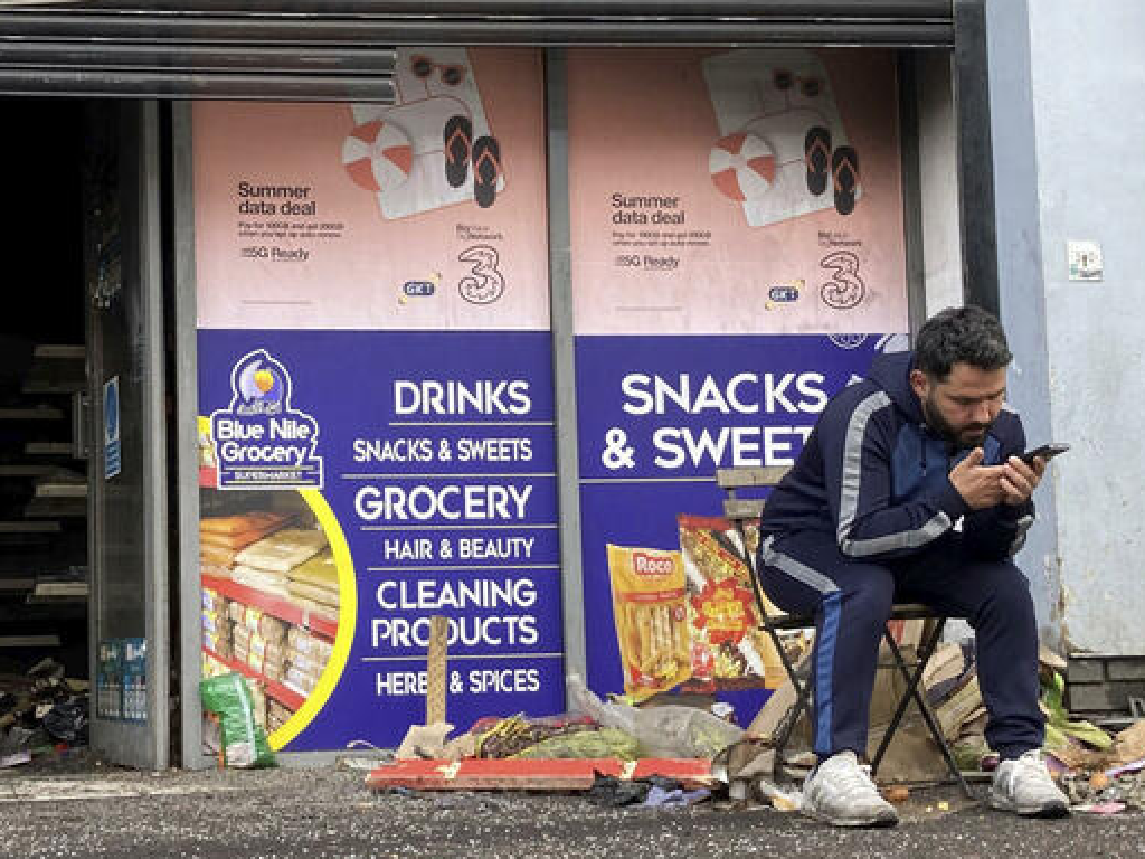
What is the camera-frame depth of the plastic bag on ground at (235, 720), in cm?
742.2
